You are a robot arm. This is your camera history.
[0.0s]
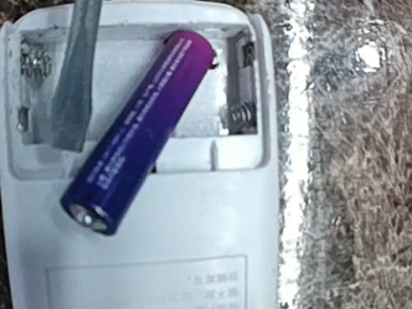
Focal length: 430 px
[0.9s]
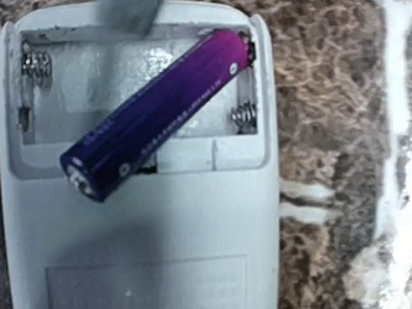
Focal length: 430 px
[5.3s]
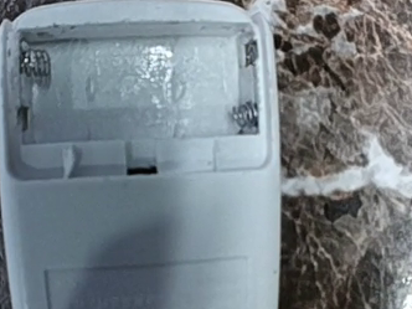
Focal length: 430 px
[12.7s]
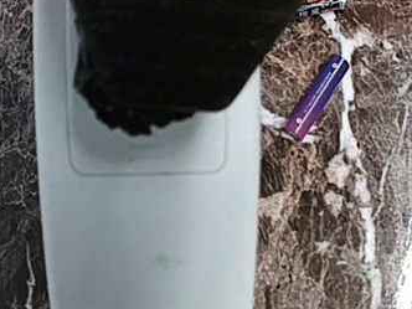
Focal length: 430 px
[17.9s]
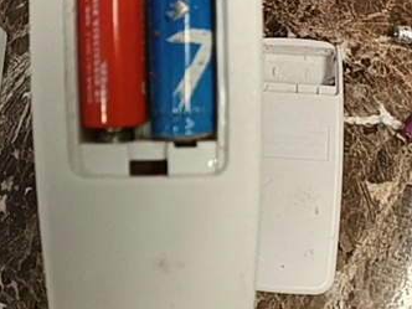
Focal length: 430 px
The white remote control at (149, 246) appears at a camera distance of 64mm.
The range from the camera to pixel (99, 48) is 59mm.
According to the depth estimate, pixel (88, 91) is 60mm from the camera.
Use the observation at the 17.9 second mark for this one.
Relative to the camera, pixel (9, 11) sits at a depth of 273mm.
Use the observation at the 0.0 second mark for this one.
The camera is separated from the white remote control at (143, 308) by 75mm.
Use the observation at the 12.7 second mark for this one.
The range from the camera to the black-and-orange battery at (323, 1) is 192mm.
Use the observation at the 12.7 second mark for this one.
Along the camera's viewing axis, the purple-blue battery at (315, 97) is 184mm out.
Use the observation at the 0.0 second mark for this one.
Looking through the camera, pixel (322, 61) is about 98mm away.
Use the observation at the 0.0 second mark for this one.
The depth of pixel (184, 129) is 82mm.
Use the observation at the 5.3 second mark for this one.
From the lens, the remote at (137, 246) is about 75mm away.
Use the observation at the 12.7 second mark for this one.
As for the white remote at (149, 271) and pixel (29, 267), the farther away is pixel (29, 267).
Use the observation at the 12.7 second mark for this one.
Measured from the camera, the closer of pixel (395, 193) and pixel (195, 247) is pixel (195, 247).
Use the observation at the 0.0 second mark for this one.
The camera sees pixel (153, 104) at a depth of 75mm.
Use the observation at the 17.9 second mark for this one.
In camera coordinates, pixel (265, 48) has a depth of 228mm.
